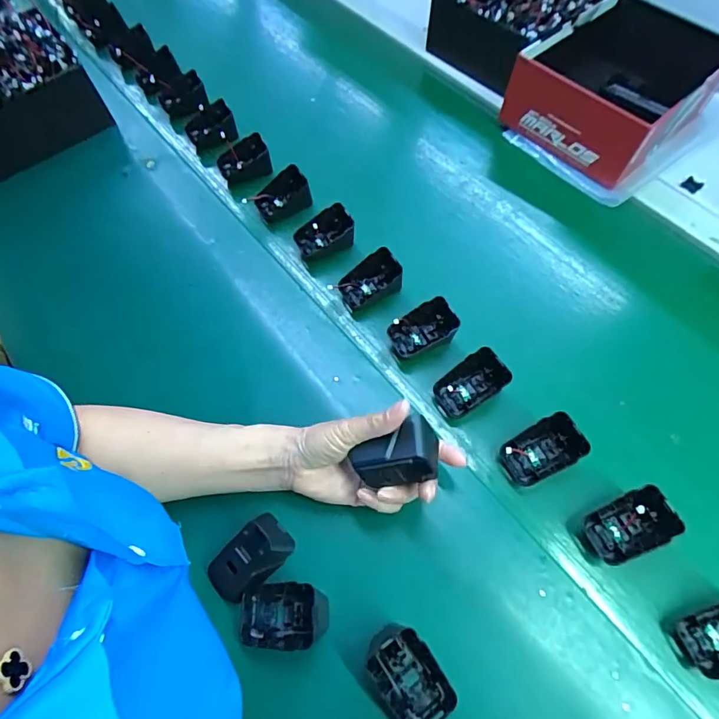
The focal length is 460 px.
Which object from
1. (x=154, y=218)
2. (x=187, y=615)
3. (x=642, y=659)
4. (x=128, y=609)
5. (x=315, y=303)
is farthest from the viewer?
(x=154, y=218)

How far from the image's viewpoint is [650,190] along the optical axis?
0.58 meters

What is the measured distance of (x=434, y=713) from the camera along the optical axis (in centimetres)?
34.2

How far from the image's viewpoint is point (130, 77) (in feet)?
2.46

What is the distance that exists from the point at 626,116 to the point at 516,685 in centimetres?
59.3

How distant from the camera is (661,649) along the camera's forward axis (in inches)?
14.33

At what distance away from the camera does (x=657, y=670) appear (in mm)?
356

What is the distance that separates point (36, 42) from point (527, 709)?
2.967ft

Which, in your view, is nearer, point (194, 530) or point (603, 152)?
point (194, 530)

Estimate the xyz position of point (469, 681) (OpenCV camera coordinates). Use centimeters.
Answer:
(8.6, 25.1, 36.2)

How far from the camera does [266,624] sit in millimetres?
374

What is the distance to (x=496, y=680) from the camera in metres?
0.36

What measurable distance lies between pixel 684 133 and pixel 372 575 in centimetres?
69.8

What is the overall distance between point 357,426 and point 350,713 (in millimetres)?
214

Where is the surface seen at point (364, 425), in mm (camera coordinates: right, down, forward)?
(4, 51, 356)

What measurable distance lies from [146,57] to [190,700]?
883mm

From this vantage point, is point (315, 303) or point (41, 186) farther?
point (41, 186)

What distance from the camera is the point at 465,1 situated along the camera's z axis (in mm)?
646

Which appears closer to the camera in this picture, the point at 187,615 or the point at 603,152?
the point at 187,615

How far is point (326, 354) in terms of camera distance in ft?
1.62

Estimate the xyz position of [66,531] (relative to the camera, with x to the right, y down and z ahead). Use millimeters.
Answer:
(-134, 79, 213)

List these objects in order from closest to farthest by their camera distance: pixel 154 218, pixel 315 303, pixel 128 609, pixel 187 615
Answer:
pixel 128 609, pixel 187 615, pixel 315 303, pixel 154 218

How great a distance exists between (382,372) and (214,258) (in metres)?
0.28
